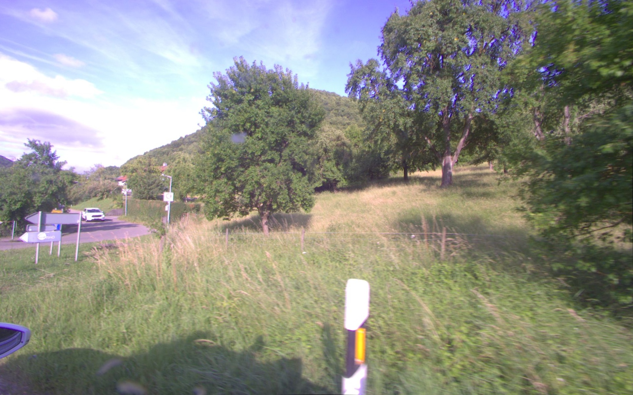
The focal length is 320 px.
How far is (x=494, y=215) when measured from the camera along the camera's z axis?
14052mm

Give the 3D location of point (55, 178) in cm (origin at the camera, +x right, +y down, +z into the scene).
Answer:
(-1813, -164, 2244)

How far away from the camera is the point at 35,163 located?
23.1 m

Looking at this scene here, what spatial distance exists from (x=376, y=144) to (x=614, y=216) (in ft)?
69.1

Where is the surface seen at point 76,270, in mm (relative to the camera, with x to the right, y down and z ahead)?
(-6591, 1755, 8874)

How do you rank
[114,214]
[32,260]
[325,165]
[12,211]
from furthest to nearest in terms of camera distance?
[114,214] > [325,165] > [12,211] > [32,260]

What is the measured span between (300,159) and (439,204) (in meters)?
8.68

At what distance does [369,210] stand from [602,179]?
55.6ft

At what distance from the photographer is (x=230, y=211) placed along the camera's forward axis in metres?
16.3

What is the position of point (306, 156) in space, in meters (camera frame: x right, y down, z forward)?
(-0.42, -1.87, 13.36)

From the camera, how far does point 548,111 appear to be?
16.7ft

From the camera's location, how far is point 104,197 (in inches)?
2478

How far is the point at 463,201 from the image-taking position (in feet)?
59.1

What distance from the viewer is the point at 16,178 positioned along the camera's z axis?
69.8 ft

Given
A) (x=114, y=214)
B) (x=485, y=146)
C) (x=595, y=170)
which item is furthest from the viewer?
(x=114, y=214)

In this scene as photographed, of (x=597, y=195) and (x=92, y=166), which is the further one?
(x=92, y=166)

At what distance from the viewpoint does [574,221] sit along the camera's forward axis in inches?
172

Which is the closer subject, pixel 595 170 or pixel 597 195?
pixel 597 195

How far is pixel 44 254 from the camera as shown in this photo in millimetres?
10980

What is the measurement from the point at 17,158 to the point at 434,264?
93.3 feet

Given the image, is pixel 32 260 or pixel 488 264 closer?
pixel 488 264

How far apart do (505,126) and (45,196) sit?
31993 millimetres

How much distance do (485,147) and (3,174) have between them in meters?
36.4
